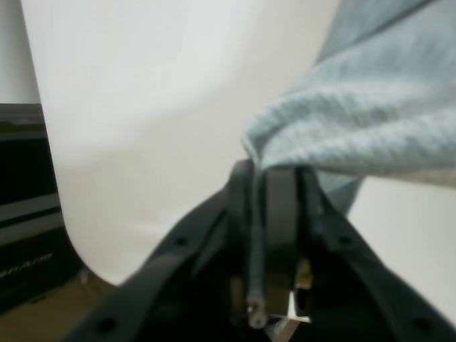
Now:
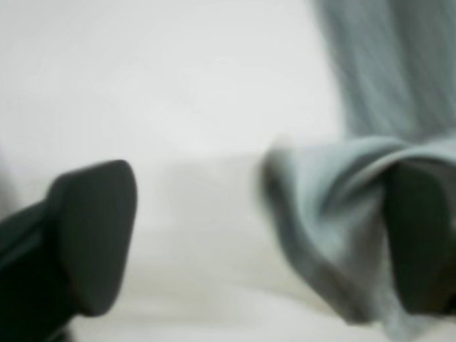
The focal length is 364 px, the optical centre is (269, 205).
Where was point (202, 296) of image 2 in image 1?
[208, 68]
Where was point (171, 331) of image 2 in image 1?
[163, 112]
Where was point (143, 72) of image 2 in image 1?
out of view
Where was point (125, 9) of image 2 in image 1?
out of view
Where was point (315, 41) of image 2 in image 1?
out of view
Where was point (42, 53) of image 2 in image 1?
out of view
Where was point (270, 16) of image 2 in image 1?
out of view
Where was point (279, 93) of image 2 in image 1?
out of view
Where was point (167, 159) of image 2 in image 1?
out of view
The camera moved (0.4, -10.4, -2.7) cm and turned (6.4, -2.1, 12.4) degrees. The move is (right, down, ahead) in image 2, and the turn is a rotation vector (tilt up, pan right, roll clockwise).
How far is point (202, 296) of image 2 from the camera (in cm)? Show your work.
Match in image 1: (208, 68)
Lens distortion: small
Corrected for the turn = (208, 68) rotated by (-6.4, 2.1, -12.4) degrees = (201, 127)
Shift in y = 127 − 296 = -169 px
Pixels from centre = 127 − 205 = -78 px
Depth = (focal length × move down − pixels from centre × move ahead) ÷ shift = (364 × (-10.4) − (-78) × (-2.7)) ÷ (-169) = (-3785.6 − 210.6) ÷ (-169) = -3996.2 ÷ (-169) = 23.6 cm
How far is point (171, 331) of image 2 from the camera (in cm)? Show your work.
Match in image 1: (163, 112)
Lens distortion: small
Corrected for the turn = (163, 112) rotated by (-6.4, 2.1, -12.4) degrees = (166, 177)
Shift in y = 177 − 331 = -154 px
Pixels from centre = 177 − 205 = -28 px
Depth = (focal length × move down − pixels from centre × move ahead) ÷ shift = (364 × (-10.4) − (-28) × (-2.7)) ÷ (-154) = (-3785.6 − 75.6) ÷ (-154) = -3861.2 ÷ (-154) = 25.1 cm
